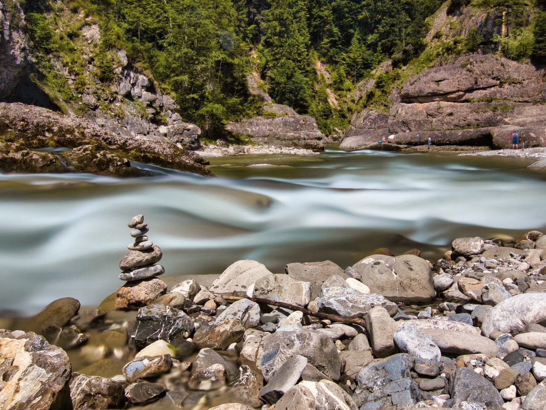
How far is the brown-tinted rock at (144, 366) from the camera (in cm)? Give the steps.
Edge pixels: (122, 372), (171, 359)
True size ~ 31.8 cm
Apparent size = sqrt((171 - 122)**2 + (372 - 359)**2) = 51 px
Focal length ~ 370 px
Distance = focal length * true size / apparent size = 370 * 31.8 / 51 = 230.7 cm
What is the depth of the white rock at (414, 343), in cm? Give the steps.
Edge pixels: (395, 331), (440, 356)
True size ~ 32.9 cm
Apparent size = sqrt((440 - 395)**2 + (356 - 331)**2) = 51 px
Distance = focal length * true size / apparent size = 370 * 32.9 / 51 = 238.7 cm
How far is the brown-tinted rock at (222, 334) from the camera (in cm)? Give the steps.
Edge pixels: (199, 347), (242, 324)
True size ~ 36.0 cm
Apparent size = sqrt((242 - 199)**2 + (347 - 324)**2) = 49 px
Distance = focal length * true size / apparent size = 370 * 36.0 / 49 = 271.8 cm
